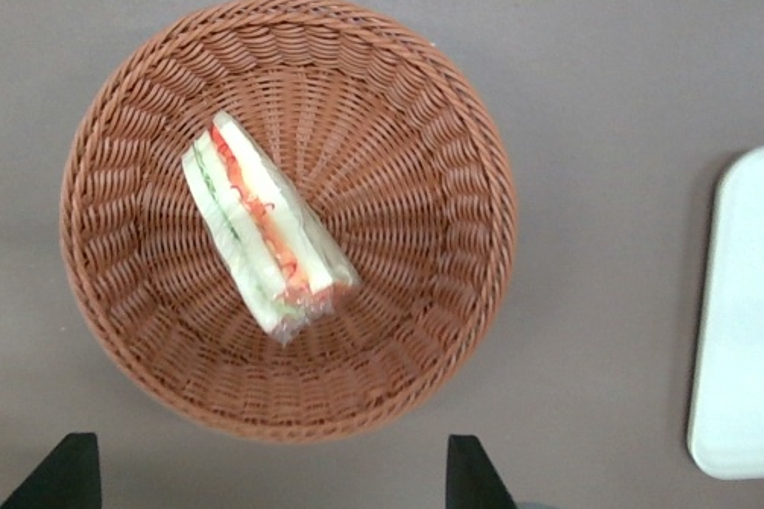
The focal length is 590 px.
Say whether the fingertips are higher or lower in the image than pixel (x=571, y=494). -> higher
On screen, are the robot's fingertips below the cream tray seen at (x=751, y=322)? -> yes
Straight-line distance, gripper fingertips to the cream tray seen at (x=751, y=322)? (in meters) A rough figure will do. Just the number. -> 0.45
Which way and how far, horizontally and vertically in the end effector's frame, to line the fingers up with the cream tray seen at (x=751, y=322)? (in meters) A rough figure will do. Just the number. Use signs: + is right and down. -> (0.35, 0.05)
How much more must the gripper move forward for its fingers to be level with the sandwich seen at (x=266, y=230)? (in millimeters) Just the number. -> 175
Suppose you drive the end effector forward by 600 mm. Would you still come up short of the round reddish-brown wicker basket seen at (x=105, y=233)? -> no
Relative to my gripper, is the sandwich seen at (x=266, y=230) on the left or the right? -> left
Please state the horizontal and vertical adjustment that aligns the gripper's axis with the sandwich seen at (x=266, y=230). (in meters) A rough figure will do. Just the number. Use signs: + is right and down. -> (-0.02, -0.04)
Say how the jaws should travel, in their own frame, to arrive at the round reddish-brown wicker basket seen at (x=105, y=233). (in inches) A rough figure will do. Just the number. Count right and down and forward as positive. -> (-5, -1, 9)
